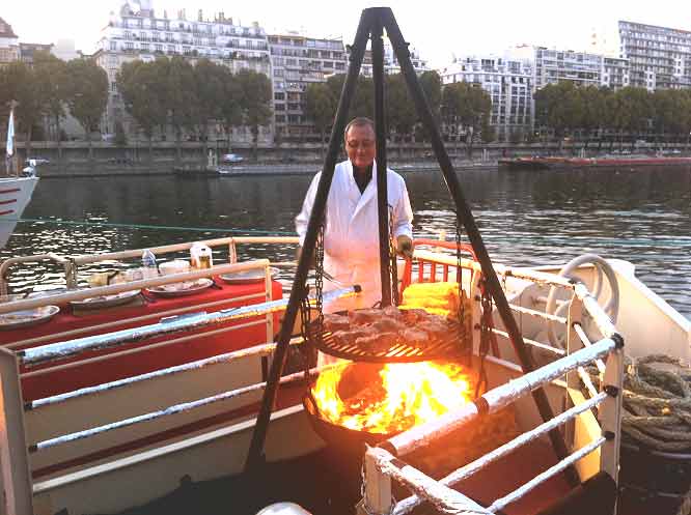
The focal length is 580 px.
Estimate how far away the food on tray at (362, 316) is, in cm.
319.5
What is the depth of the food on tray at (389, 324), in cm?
300.2
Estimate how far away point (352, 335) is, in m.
2.895
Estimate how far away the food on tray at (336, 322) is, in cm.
310.4
